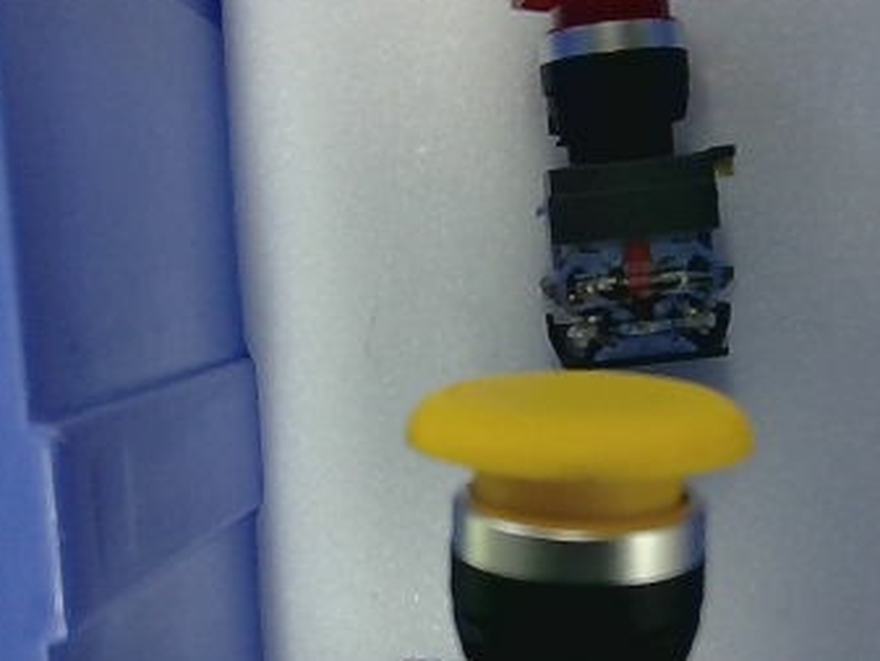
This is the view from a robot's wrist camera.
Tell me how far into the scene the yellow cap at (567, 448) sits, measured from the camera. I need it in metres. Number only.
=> 0.142
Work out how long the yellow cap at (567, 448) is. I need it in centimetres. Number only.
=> 4.2
